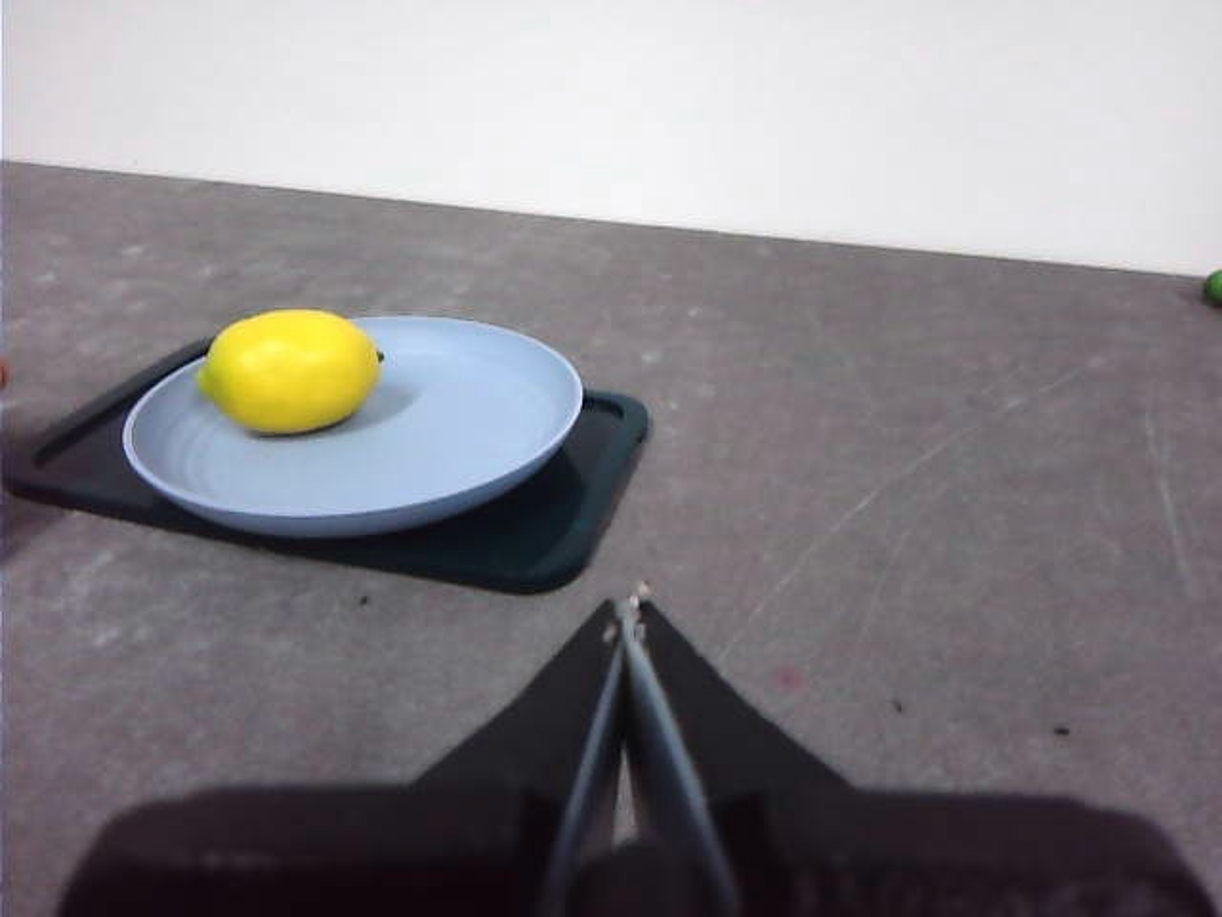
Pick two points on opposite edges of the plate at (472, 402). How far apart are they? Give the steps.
Real span ≈ 18.8 cm
Edges: (149, 483), (576, 374)
Apparent span = √((576 − 149)² + (483 − 374)²) = 441 px
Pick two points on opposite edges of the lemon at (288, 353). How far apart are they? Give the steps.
Real span ≈ 5.7 cm
Edges: (288, 310), (288, 432)
Apparent span = 432 − 310 = 122 px
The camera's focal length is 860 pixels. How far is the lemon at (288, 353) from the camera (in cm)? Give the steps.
Depth = focal length × real span / apparent span = 860 × 5.7 / 122 = 40.2 cm
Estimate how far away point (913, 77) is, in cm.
67.6
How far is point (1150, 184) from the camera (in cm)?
67.9
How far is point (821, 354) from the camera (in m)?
0.540
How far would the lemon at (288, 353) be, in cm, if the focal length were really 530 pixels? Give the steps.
Depth = focal length × real span / apparent span = 530 × 5.7 / 122 = 24.8 cm
